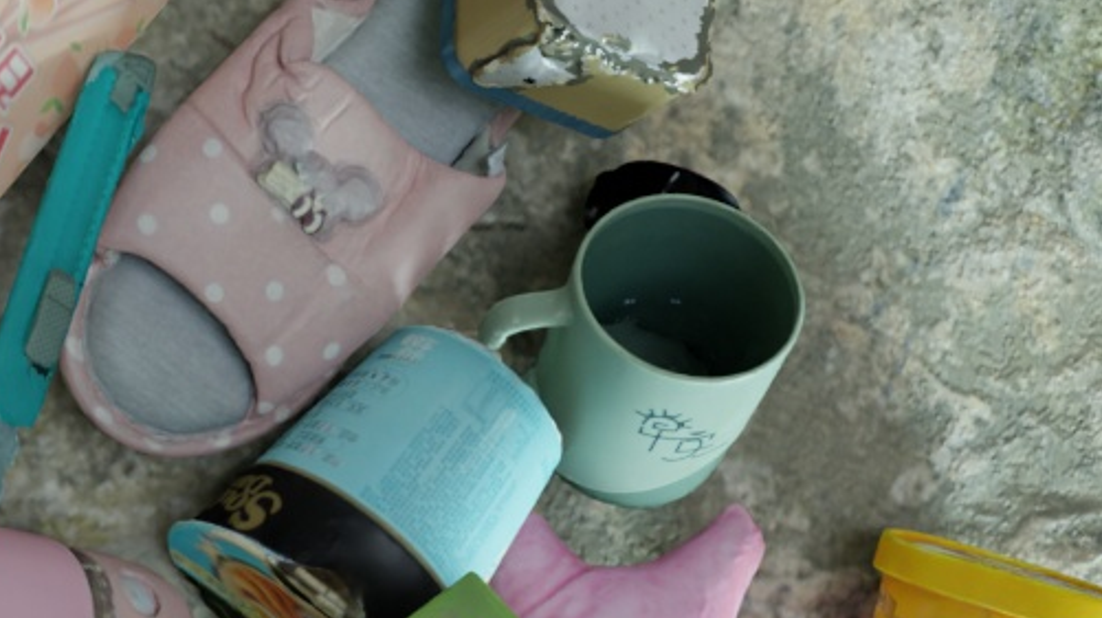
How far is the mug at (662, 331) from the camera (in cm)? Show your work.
Edges: (556, 471), (798, 273)
Physical size ~ 11.7 cm
Size in the image = sqrt((798 - 556)**2 + (471 - 273)**2) = 313 px
Focal length ~ 2020 px
Distance from the camera = focal length * physical size / size in the image = 2020 * 11.7 / 313 = 75.5 cm
